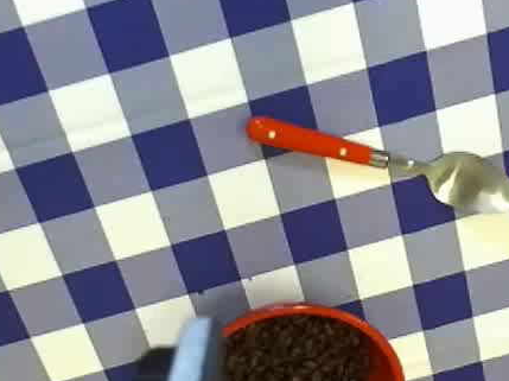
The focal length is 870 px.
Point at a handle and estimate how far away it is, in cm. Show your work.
Location: (269, 131)
Edge pixels: (246, 126), (372, 157)
Size in pixels = sqrt((372 - 246)**2 + (157 - 126)**2) = 130 px
Real size ~ 8.8 cm
Depth = focal length * real size / size in pixels = 870 * 8.8 / 130 = 58.9 cm
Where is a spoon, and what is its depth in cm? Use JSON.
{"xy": [469, 182], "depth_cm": 60.9}
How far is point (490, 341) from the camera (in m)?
0.681
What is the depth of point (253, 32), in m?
0.556
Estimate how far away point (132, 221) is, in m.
0.610
